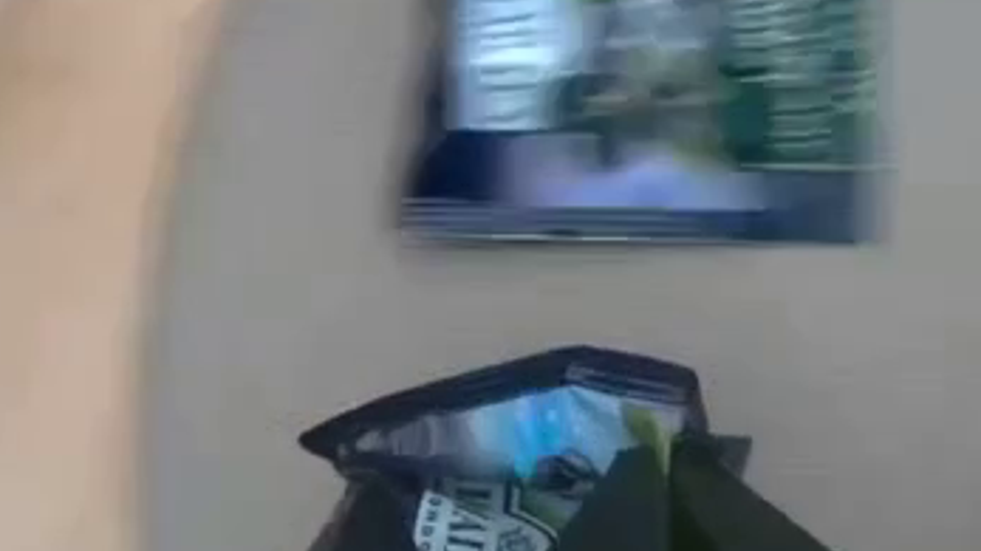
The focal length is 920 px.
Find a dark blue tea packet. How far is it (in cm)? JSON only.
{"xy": [654, 66], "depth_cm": 14.4}
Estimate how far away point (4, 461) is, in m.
0.144
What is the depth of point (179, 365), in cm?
14.5
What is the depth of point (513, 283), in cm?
14.6
